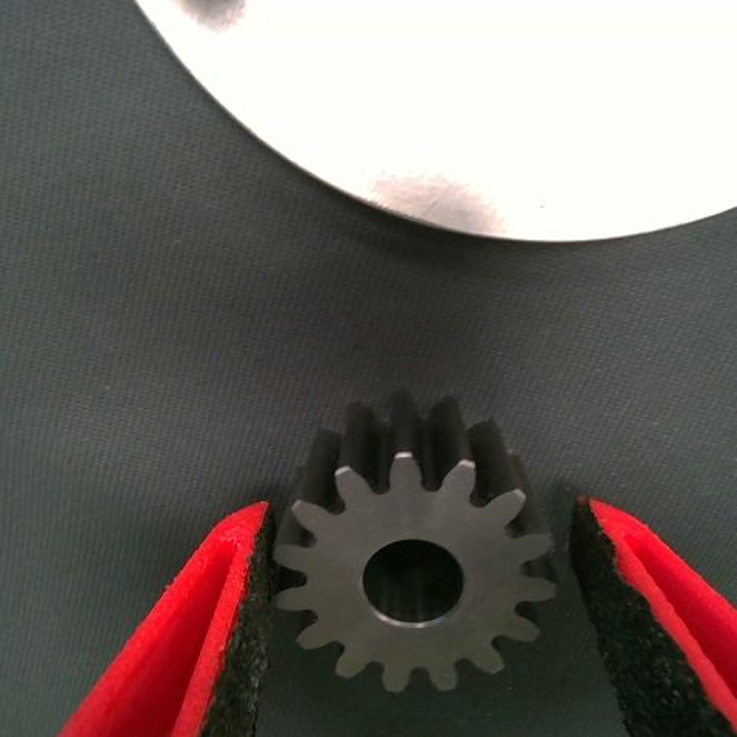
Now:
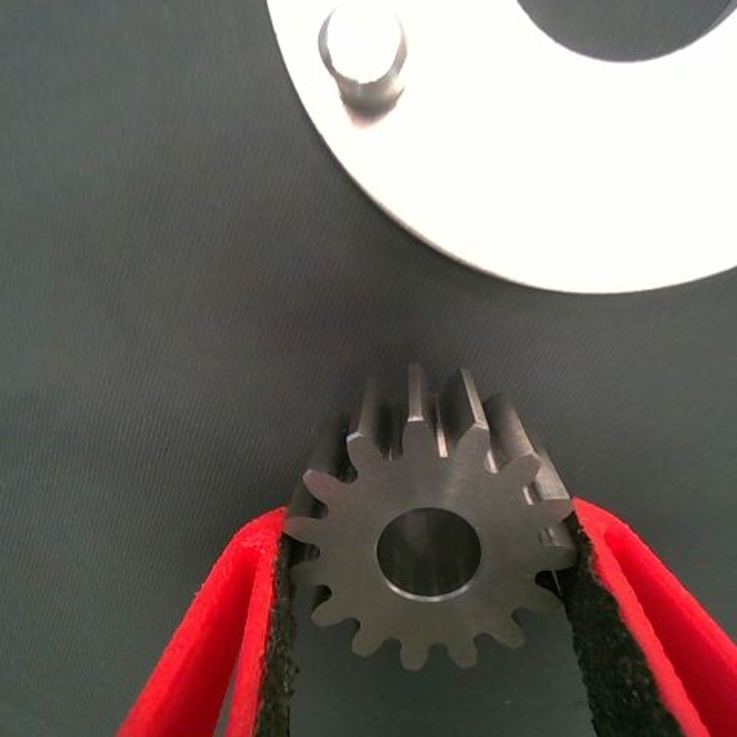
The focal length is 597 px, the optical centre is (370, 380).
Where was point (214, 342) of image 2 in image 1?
[67, 344]
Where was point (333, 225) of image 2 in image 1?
[205, 174]
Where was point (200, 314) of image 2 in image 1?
[44, 308]
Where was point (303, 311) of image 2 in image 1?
[179, 296]
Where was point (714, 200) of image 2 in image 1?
[732, 102]
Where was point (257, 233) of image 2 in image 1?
[106, 191]
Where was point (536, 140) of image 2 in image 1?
[472, 28]
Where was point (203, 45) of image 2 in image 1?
out of view
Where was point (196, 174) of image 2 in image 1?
[16, 115]
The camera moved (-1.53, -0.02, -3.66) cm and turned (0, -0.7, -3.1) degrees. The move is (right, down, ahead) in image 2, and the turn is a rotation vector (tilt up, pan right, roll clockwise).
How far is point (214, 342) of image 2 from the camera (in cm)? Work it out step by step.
Match in image 1: (67, 344)
Lens distortion: small
Without the rotation = (67, 344) rotated by (0, 0.7, 3.1) degrees = (78, 328)
Shift in x = 78 - 214 = -136 px
Pixels from centre = 78 - 370 = -292 px
Depth = (focal length * move right - pixels from centre * move ahead) / shift = (597 * (-1.53) - (-292) * (-3.66)) / (-136) = (-913.41 - 1068.72) / (-136) = -1982.13 / (-136) = 14.6 cm
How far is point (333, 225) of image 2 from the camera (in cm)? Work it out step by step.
Match in image 1: (205, 174)
Lens distortion: small
Without the rotation = (205, 174) rotated by (0, 0.7, 3.1) degrees = (224, 166)
Shift in x = 224 - 333 = -109 px
Pixels from centre = 224 - 370 = -146 px
Depth = (focal length * move right - pixels from centre * move ahead) / shift = (597 * (-1.53) - (-146) * (-3.66)) / (-109) = (-913.41 - 534.36) / (-109) = -1447.77 / (-109) = 13.3 cm
